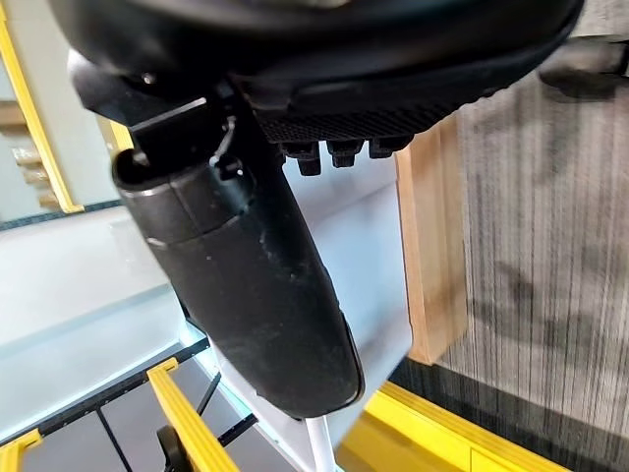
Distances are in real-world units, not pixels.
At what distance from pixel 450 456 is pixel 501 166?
0.608 metres

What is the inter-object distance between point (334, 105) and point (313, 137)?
0.53 inches

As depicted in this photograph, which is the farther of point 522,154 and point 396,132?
point 522,154

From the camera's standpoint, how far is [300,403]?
0.090 metres

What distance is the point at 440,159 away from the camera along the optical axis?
626mm

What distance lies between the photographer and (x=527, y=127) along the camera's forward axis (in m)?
0.548

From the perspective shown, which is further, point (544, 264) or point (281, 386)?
point (544, 264)

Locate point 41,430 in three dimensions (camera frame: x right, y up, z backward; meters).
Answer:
(-0.809, -0.565, -0.883)

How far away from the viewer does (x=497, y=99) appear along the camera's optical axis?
56.7cm

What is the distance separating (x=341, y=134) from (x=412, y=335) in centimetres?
64.8

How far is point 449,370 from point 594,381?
1.038 feet

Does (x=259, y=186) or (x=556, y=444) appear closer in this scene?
(x=259, y=186)

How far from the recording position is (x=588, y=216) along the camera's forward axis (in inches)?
20.54

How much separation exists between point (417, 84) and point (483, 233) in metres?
0.701

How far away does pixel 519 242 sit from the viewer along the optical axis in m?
0.611

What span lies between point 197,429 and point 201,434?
2.5 cm

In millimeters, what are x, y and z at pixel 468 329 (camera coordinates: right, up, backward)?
(395, -221, -753)

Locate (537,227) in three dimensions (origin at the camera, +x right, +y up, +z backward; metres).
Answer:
(0.438, 0.028, -0.581)

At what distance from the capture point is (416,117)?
0.063 meters

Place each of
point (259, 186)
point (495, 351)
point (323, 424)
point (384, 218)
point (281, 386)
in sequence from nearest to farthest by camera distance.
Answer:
point (259, 186) → point (281, 386) → point (323, 424) → point (384, 218) → point (495, 351)

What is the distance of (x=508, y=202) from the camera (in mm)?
603

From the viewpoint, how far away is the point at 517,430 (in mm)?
734

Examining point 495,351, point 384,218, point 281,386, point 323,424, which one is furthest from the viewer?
point 495,351
